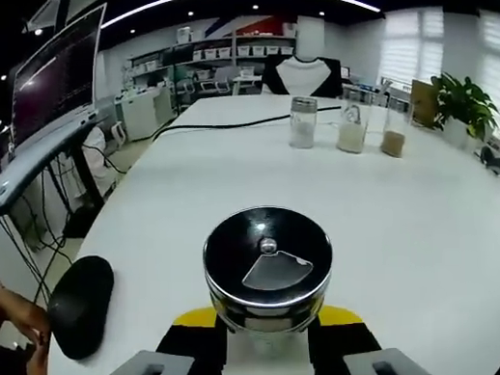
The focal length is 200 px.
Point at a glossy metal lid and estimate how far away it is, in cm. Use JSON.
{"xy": [267, 262], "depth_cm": 7.0}
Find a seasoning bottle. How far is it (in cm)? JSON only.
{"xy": [267, 282], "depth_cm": 6.4}
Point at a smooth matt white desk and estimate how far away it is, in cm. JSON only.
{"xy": [418, 220], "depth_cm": 20.6}
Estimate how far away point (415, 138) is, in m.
0.520
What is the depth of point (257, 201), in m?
0.225
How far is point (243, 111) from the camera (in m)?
0.574
